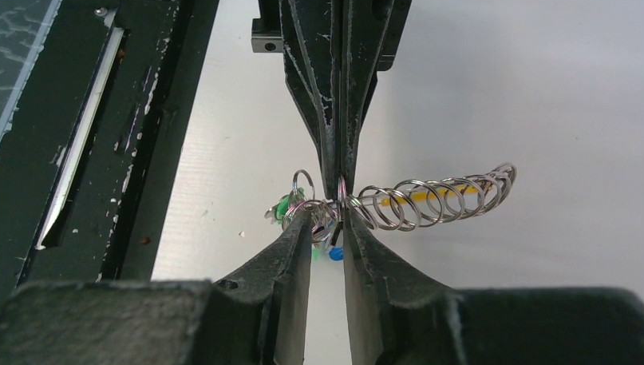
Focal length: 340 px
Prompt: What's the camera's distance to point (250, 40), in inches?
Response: Approximately 14.7 inches

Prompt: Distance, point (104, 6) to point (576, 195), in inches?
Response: Approximately 21.1 inches

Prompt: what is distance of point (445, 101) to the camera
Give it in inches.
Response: Approximately 14.4 inches

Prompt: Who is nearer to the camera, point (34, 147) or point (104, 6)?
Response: Point (34, 147)

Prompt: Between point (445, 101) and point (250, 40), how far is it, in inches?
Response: Approximately 8.7 inches

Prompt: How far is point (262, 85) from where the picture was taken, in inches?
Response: Approximately 14.1 inches

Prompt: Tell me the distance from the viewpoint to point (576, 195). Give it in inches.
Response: Approximately 13.5 inches

